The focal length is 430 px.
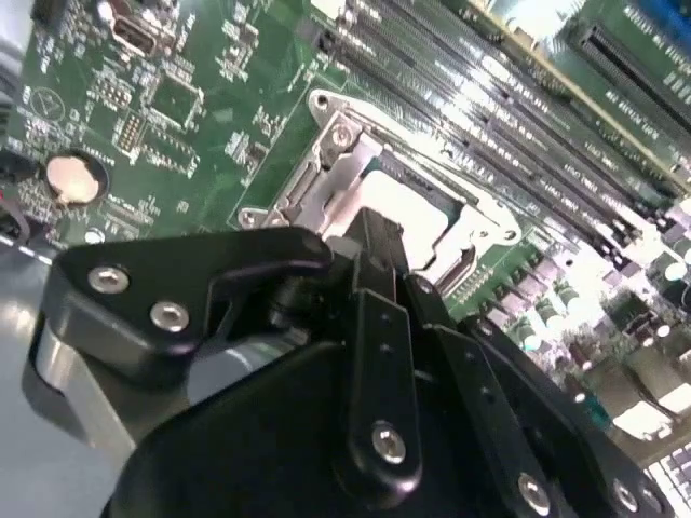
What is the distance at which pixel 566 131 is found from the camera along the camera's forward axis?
0.159 m

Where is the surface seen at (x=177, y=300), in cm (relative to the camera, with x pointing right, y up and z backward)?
(-2.9, -0.8, -7.6)

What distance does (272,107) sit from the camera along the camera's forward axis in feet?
0.522

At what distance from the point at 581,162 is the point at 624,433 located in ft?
0.470

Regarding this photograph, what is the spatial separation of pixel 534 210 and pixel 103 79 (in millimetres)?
175

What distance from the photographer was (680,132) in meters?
0.154

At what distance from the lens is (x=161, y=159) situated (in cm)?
17.0

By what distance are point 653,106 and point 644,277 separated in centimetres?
7.9

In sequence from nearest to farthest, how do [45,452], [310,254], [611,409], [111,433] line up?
[111,433], [310,254], [611,409], [45,452]

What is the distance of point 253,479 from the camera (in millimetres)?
57

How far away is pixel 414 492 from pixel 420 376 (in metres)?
0.032

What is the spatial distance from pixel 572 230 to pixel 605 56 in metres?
0.069

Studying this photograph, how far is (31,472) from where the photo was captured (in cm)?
25.3

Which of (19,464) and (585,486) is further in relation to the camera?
(19,464)

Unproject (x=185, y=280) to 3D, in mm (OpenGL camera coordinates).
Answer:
(-30, -5, -81)

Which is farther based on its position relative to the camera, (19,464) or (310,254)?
(19,464)

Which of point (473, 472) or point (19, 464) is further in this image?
point (19, 464)

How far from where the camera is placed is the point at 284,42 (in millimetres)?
148

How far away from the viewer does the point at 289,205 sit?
0.171 m

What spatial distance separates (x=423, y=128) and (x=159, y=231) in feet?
0.392

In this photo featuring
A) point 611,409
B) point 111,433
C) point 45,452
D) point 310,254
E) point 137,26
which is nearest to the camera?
point 111,433

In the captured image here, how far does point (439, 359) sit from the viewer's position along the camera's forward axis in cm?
9.5

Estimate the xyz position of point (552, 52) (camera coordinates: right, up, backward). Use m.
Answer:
(0.072, 0.070, -0.146)
